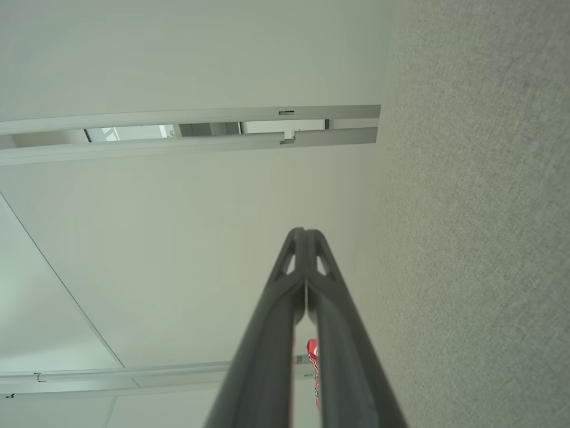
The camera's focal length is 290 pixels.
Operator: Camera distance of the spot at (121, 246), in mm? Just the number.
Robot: 882
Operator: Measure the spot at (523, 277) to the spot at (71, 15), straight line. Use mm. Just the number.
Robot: 811
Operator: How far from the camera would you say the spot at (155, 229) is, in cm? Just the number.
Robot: 85.5
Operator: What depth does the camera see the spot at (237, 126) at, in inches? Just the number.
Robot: 28.3
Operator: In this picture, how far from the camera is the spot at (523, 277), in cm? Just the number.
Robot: 15.4
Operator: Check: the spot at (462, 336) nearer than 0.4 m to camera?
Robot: yes
